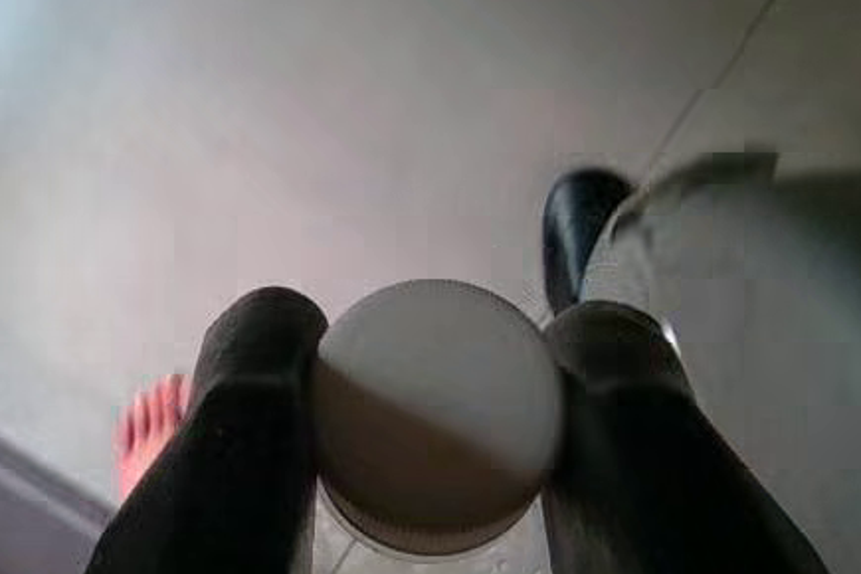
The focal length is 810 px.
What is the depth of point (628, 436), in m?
0.072
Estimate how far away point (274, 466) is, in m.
0.067
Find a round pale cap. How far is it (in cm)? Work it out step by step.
Location: (438, 410)
Opposite edges: (439, 280), (439, 555)
Span in pixels = 555 − 280 = 275 px
Physical span ≈ 2.9 cm
Distance = focal length × physical span ÷ span in pixels = 810 × 2.9 ÷ 275 = 8.5 cm
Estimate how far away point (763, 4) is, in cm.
54.8
